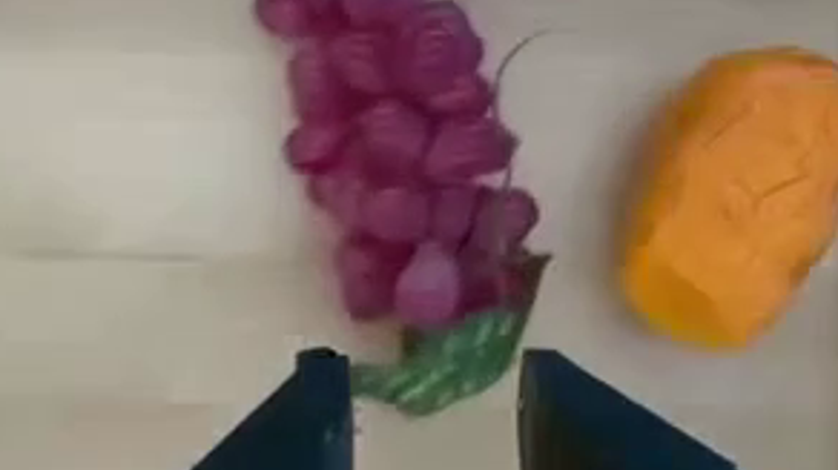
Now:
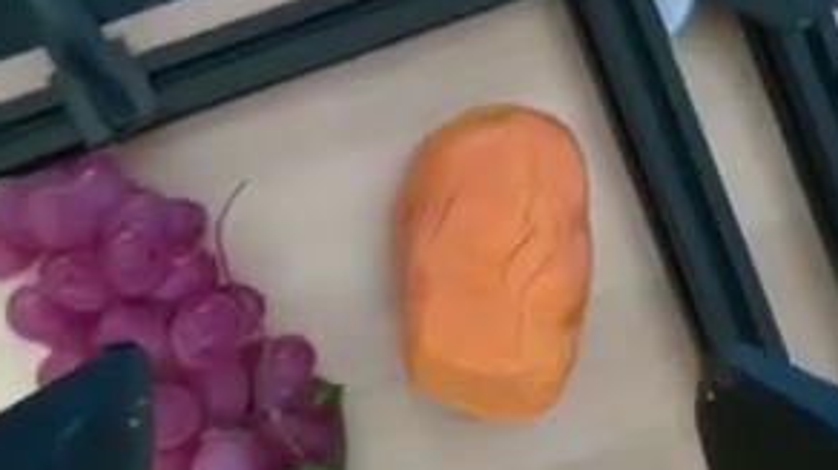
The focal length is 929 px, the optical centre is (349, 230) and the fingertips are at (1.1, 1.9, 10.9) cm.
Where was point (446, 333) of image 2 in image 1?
[679, 239]
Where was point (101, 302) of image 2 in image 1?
[382, 88]
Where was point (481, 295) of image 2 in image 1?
[728, 216]
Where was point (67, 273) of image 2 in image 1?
[361, 51]
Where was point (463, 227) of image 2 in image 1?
[736, 149]
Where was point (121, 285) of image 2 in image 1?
[410, 78]
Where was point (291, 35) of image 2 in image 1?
out of view
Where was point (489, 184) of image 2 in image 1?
[775, 120]
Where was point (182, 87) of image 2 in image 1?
out of view
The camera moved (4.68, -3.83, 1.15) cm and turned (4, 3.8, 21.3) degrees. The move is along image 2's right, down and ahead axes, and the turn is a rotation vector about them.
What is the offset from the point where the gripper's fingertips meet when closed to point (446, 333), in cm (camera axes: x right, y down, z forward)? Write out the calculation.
Match in image 1: (679, 239)
Lens distortion: small
Corrected for the turn = (679, 239) rotated by (-4, -3.8, -21.3) degrees = (605, 195)
Parallax in x = 605 - 446 = 159 px
Pixels from centre = 605 - 349 = 256 px
Depth = (focal length * move right - pixels from centre * move ahead) / parallax = (929 * 4.68 - 256 * 1.15) / 159 = (4347.72 - 294.4) / 159 = 4053.32 / 159 = 25.5 cm
Right of the camera = (x - centre x) * depth / focal length = (446 - 349) * 25.5 / 929 = 2.7 cm
Down from the camera = (y - centre y) * depth / focal length = (333 - 230) * 25.5 / 929 = 2.8 cm
Offset = (right, down, depth) - fingertips = (2.7, 2.8, 25.5) - (1.1, 1.9, 10.9) = (1.6, 0.9, 14.6) cm
Is that point where the fingertips would close? no
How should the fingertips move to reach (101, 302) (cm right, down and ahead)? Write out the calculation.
Match in image 1: (382, 88)
Lens distortion: small
Corrected for the turn = (382, 88) rotated by (-4, -3.8, -21.3) degrees = (280, 161)
Parallax in x = 280 - 101 = 179 px
Pixels from centre = 280 - 349 = -69 px
Depth = (focal length * move right - pixels from centre * move ahead) / parallax = (929 * 4.68 - (-69) * 1.15) / 179 = (4347.72 - (-79.35)) / 179 = 4427.07 / 179 = 24.7 cm
Right of the camera = (x - centre x) * depth / focal length = (101 - 349) * 24.7 / 929 = -6.6 cm
Down from the camera = (y - centre y) * depth / focal length = (302 - 230) * 24.7 / 929 = 1.9 cm
Offset = (right, down, depth) - fingertips = (-6.6, 1.9, 24.7) - (1.1, 1.9, 10.9) = (-7.7, 0.0, 13.8) cm
Is that point where the fingertips would close? no
